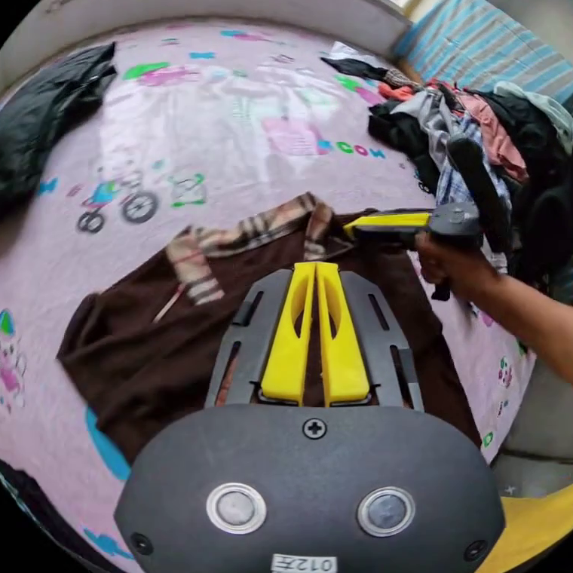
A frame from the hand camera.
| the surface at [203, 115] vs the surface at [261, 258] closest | the surface at [261, 258] |
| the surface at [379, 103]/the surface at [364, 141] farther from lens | the surface at [379, 103] |
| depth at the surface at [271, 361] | 0.074 m |
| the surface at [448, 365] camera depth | 0.320 m |
